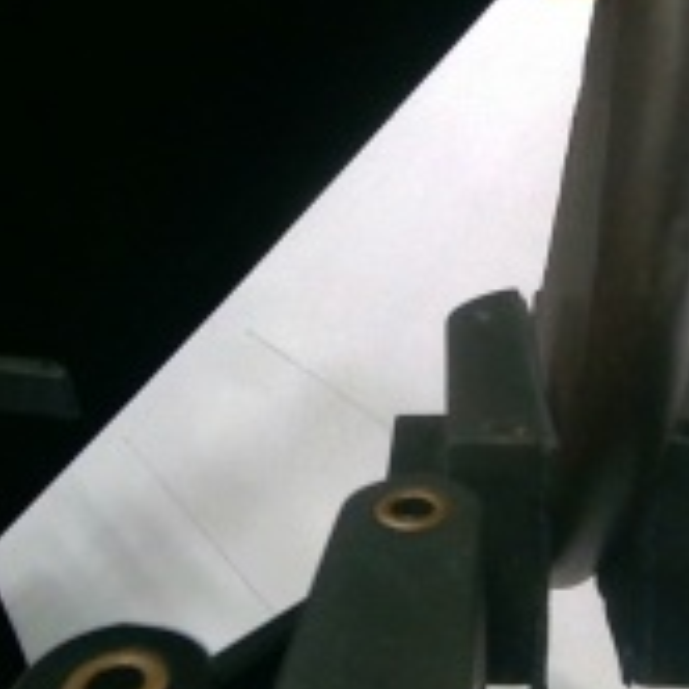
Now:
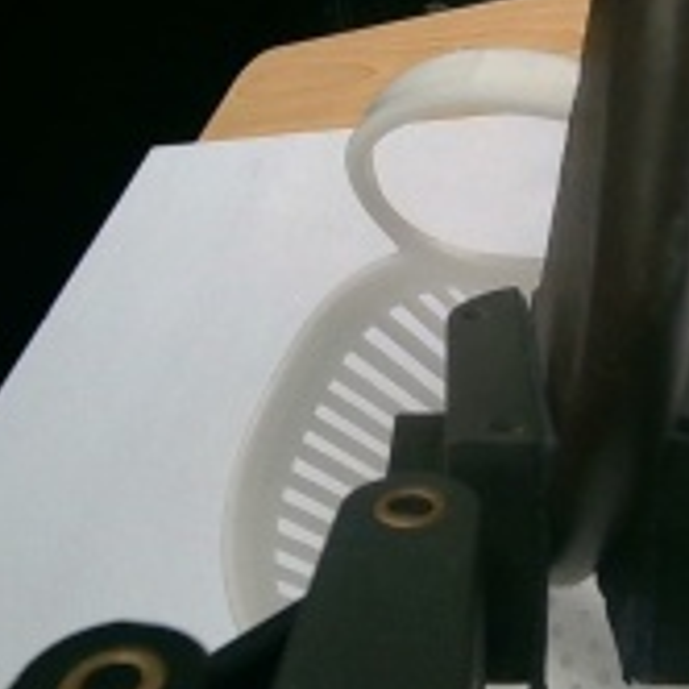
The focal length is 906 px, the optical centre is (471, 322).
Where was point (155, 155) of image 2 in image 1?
[499, 4]
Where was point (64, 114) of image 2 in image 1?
out of view
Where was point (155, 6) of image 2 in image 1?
out of view
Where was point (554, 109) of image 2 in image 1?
out of view
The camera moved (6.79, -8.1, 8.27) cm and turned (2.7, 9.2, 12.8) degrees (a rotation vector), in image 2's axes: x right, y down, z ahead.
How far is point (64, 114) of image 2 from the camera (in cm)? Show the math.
In image 1: out of view, so can't triangulate
Depth ≈ 114.4 cm
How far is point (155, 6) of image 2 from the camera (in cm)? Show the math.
In image 1: out of view, so can't triangulate
Depth ≈ 123.2 cm
